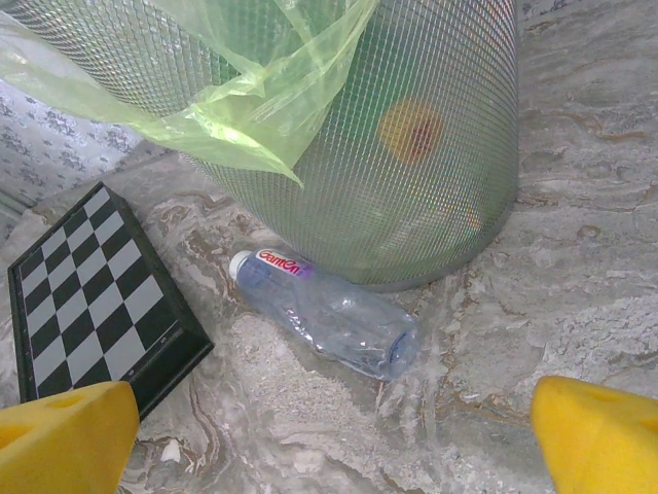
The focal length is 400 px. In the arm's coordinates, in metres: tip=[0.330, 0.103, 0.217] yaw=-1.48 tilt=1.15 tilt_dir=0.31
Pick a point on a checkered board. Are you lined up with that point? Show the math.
Checkered board: pixel (94, 298)
Where the gripper would land if lowered straight down: (481, 489)
Gap right in the picture ≈ -0.356 m
Gap up in the picture ≈ 0.196 m
Picture right, in the arm's axes = (cos(yaw), sin(yaw)) = (cos(-1.48), sin(-1.48)) = (0.091, -0.996)
Picture up, in the arm's axes = (-sin(yaw), cos(yaw)) = (0.996, 0.091)
Move = gap right × picture right + gap up × picture up = -0.356 × (0.091, -0.996) + 0.196 × (0.996, 0.091) = (0.163, 0.372) m
New position = tip + move = (0.330, 0.103) + (0.163, 0.372) = (0.493, 0.475) m
Distance to move = √(0.163² + 0.372²) = 0.406 m
Lined up (within 0.02 m)? 0.406 ≥ 0.02, so no
